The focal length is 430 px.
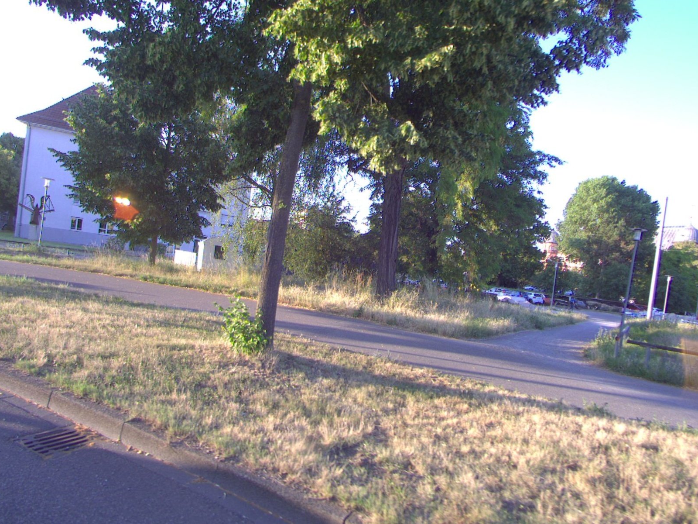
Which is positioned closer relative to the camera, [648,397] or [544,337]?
[648,397]

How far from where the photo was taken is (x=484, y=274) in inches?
917

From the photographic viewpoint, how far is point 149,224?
16.2 meters

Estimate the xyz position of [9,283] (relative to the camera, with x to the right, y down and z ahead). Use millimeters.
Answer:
(-8333, 514, 10401)

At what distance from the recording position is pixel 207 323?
8376 millimetres

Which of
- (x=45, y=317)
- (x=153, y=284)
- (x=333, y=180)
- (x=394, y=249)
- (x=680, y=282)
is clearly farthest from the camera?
(x=680, y=282)

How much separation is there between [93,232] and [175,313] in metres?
45.1

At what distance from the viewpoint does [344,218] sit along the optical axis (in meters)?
24.6

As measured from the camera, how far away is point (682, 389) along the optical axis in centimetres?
846

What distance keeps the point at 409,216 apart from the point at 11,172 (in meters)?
75.3

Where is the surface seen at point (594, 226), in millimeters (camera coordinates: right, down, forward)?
(45024, -6222, 80111)

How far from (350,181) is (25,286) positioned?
13113mm

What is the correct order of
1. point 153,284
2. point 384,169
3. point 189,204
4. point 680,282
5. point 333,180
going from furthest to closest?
point 680,282, point 333,180, point 189,204, point 153,284, point 384,169

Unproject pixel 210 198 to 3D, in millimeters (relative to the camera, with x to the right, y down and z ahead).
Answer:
(-5440, -2367, 16856)

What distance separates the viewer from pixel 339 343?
325 inches

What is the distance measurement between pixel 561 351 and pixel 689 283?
272 ft

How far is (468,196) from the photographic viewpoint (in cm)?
1297

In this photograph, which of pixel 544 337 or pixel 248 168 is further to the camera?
pixel 544 337

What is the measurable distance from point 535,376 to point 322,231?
60.8 ft

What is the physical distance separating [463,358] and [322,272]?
16.3 m

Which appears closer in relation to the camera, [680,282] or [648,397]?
[648,397]

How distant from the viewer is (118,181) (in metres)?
15.2

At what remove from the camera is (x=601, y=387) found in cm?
760
